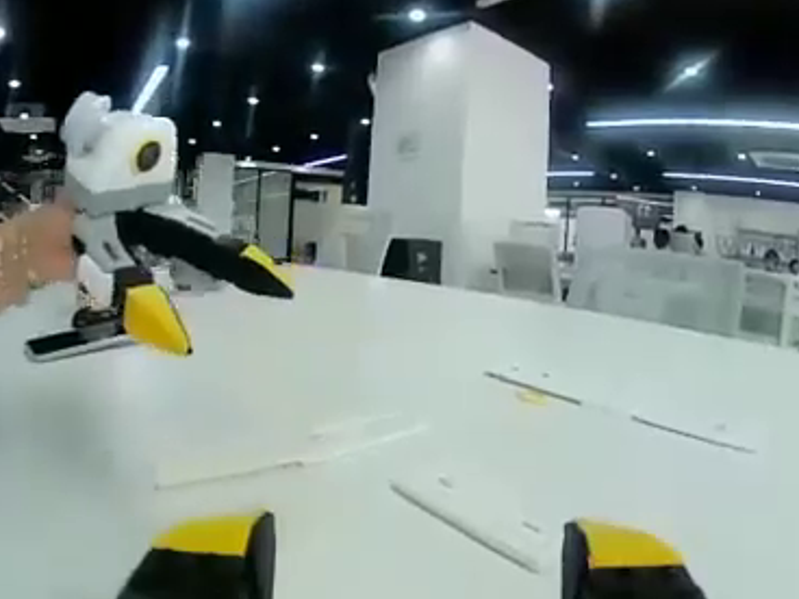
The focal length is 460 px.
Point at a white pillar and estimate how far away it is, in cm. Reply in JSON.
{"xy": [461, 120], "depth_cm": 292.9}
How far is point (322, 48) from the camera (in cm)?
342.3
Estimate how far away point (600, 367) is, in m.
0.466
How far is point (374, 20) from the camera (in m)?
3.024
